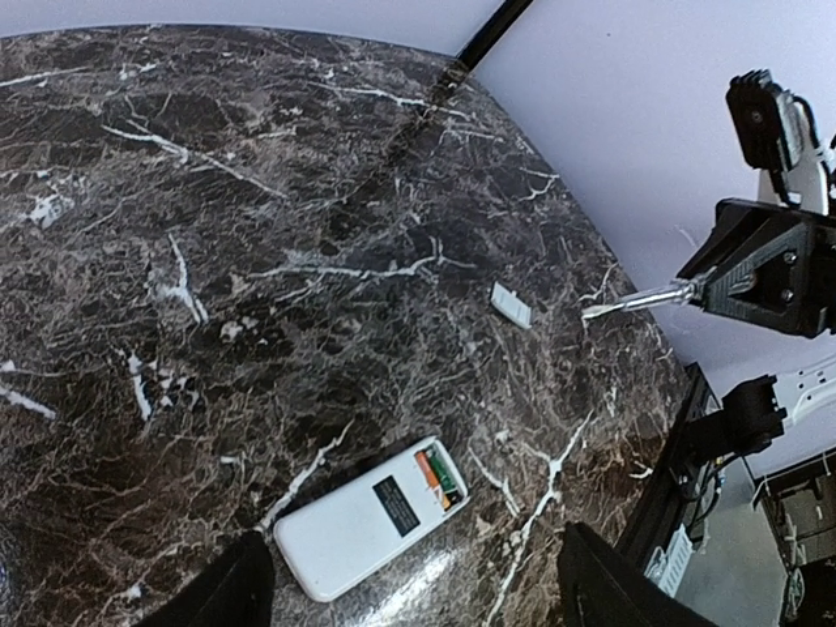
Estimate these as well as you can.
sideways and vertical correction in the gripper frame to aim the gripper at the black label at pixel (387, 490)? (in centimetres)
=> Left 1.5 centimeters / down 11.4 centimeters.
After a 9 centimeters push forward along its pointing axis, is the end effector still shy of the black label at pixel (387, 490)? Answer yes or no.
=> Yes.
